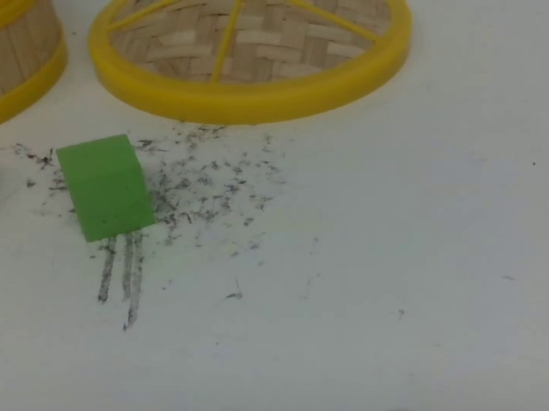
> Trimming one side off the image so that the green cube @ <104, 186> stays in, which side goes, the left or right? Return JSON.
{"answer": "right"}
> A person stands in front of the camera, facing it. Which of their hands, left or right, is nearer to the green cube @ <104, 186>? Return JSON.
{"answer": "right"}
